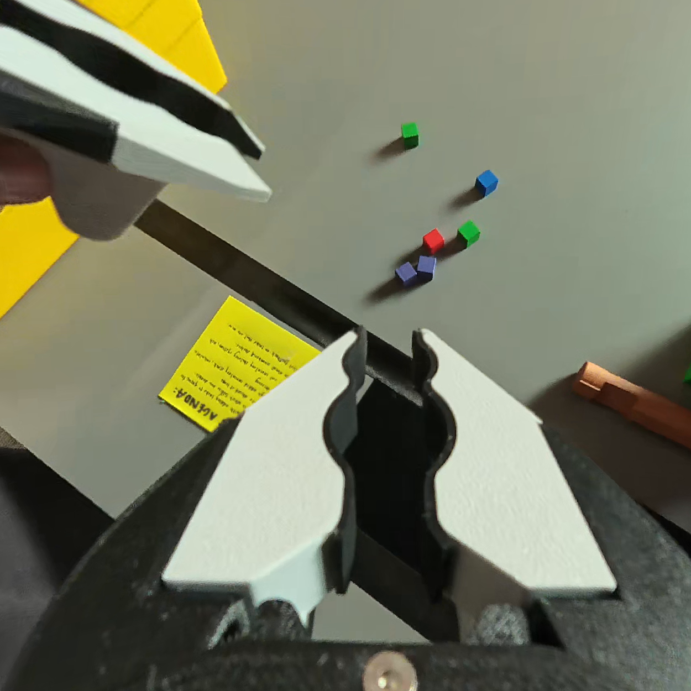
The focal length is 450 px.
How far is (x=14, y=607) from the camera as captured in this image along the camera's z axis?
25.6cm

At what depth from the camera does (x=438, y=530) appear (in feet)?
0.225

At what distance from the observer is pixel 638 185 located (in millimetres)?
270

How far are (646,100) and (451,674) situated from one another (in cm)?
36.1

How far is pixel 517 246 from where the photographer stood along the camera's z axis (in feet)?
0.905

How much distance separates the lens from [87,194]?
180 millimetres

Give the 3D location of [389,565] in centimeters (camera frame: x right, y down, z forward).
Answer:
(2.6, 12.4, 24.2)

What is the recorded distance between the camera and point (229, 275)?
1.011 ft

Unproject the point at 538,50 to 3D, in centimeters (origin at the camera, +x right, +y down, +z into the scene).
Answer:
(13.6, -20.2, 30.8)

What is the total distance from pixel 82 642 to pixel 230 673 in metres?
0.022

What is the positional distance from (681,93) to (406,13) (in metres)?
0.198

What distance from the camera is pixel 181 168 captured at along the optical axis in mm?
172

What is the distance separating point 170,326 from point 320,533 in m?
0.264

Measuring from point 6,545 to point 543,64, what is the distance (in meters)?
0.457

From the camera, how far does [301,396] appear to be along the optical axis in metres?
0.102

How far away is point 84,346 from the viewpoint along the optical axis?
12.36 inches

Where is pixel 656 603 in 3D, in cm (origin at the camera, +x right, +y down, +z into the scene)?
(4.3, 3.6, 5.5)

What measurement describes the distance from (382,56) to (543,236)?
17.7 centimetres
